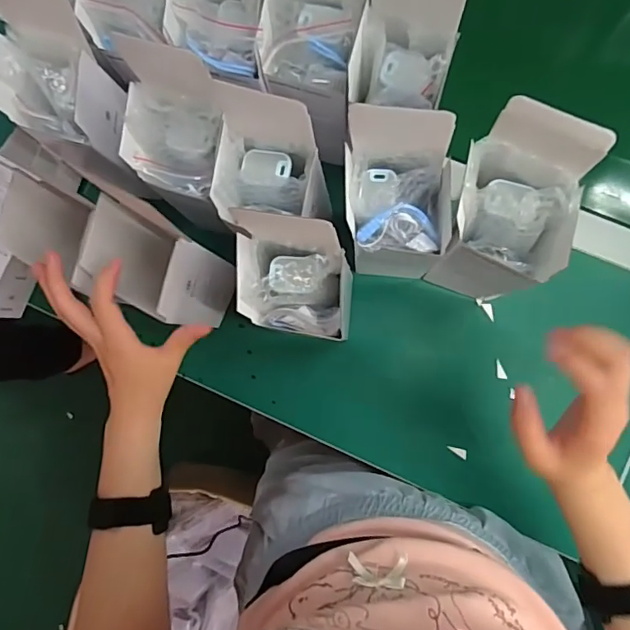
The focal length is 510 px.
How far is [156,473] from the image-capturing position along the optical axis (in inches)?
16.72

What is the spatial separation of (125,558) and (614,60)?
852 millimetres

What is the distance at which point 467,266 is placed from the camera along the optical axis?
54.3cm

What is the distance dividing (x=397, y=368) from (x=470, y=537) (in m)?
0.215

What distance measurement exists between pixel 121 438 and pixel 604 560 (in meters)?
0.368

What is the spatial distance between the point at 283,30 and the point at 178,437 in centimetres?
98.6

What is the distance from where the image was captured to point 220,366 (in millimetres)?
571

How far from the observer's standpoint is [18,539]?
60.59 inches

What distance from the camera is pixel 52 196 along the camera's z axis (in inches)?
16.94

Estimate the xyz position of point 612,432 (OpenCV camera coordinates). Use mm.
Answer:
(187, 74, 321)

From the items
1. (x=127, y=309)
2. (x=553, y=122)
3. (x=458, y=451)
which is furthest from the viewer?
(x=458, y=451)

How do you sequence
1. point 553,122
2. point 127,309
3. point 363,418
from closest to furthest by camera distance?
point 553,122, point 127,309, point 363,418

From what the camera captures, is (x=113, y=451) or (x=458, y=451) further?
(x=458, y=451)

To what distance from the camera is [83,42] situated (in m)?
0.402

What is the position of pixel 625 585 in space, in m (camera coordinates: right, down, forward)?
(0.207, 0.180, 0.339)

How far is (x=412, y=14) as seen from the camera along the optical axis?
37.3 cm

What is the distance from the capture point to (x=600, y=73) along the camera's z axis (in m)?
0.739

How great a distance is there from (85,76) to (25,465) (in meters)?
1.500

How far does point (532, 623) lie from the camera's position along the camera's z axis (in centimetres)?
33.2

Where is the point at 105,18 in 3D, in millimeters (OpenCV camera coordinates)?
(-172, -243, 418)

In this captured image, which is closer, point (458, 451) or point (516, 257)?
point (516, 257)

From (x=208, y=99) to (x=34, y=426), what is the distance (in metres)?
1.527

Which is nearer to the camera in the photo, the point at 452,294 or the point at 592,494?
the point at 592,494
